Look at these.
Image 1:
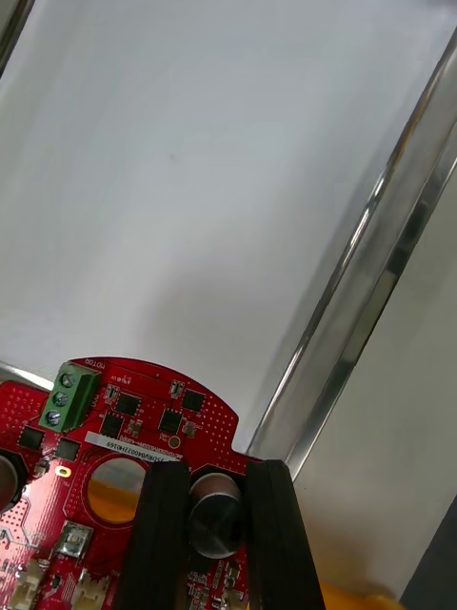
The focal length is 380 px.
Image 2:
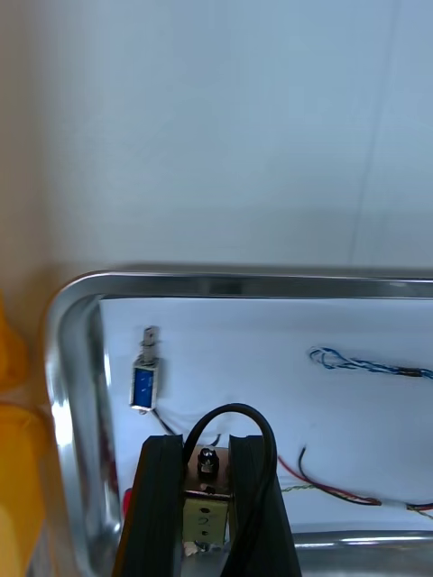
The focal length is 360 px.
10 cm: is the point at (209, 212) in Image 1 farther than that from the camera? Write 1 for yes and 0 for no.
1
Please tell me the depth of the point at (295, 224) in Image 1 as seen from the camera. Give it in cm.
21.9 cm
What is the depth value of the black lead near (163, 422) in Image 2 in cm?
23.9 cm
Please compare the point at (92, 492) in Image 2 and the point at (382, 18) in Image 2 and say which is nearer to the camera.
The point at (382, 18) in Image 2
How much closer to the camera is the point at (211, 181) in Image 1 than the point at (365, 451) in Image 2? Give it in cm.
4.8 cm
